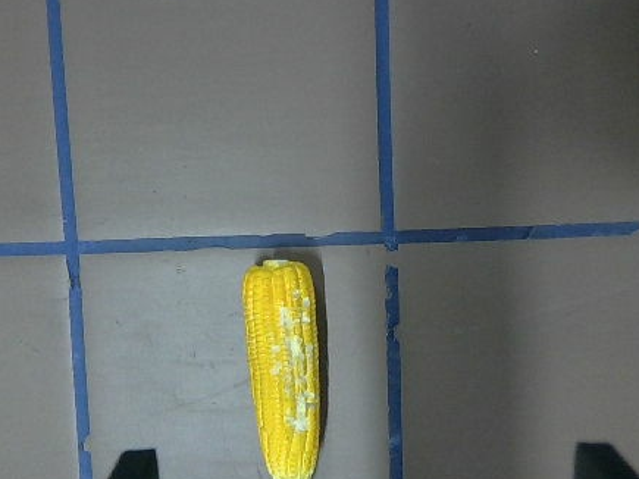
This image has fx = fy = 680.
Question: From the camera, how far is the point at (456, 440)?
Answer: 20.8 in

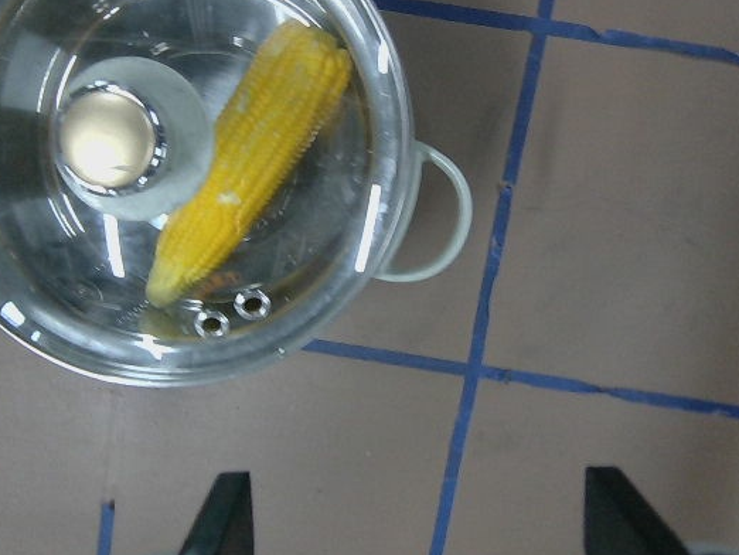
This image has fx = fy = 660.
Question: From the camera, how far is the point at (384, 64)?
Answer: 12.1 in

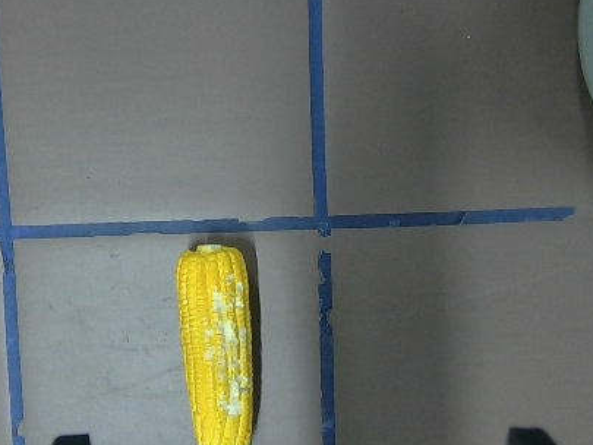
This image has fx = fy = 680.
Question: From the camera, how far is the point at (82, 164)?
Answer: 19.6 in

